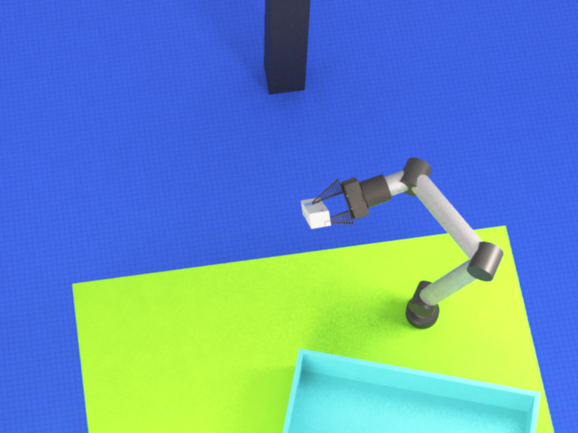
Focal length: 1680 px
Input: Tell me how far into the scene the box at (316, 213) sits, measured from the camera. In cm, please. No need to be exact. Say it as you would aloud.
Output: Three hundred ninety-seven centimetres.
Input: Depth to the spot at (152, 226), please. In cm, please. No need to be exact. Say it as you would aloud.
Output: Five hundred seventeen centimetres.
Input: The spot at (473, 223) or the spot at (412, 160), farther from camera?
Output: The spot at (473, 223).
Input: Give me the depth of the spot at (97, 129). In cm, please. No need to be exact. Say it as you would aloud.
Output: Five hundred thirty-one centimetres.
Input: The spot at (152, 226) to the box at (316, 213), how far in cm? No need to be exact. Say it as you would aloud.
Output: One hundred twenty-nine centimetres.
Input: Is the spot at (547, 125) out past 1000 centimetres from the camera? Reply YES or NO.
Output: NO.
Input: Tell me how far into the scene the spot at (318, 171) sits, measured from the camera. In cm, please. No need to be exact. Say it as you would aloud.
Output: Five hundred twenty-six centimetres.
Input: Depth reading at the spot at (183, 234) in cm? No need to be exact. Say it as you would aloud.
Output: Five hundred sixteen centimetres.
